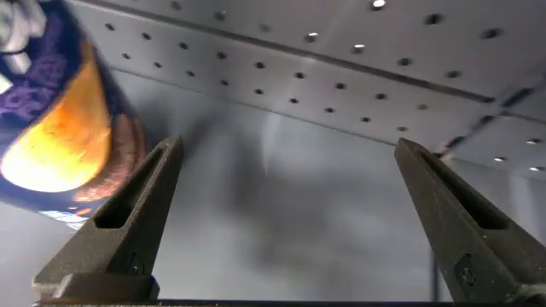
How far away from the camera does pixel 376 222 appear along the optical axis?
0.188m

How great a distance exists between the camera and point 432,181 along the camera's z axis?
92mm

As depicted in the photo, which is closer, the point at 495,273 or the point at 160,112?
the point at 495,273

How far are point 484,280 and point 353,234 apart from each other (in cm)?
11.6

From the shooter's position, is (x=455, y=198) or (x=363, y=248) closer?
(x=455, y=198)

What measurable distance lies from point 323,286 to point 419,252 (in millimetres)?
67

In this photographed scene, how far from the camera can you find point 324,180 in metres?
0.201

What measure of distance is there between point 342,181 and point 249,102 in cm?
9.3

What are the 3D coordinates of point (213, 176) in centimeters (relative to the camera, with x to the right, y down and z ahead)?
(-4.1, 1.8, 19.9)

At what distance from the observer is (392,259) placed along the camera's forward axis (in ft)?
0.582

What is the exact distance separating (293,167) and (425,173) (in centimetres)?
11.4

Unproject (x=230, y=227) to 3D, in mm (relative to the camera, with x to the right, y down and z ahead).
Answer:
(-27, 49, 184)

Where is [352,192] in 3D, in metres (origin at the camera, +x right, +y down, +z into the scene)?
(0.057, 0.028, 0.198)

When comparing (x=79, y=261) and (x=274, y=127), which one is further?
(x=274, y=127)

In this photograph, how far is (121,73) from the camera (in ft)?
0.759

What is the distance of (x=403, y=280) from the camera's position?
0.171 m

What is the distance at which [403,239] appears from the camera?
18.4cm

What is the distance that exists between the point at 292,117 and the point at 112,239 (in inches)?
6.74

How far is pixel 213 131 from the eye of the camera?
0.214m

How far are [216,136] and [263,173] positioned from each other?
0.047m

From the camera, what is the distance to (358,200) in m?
0.195
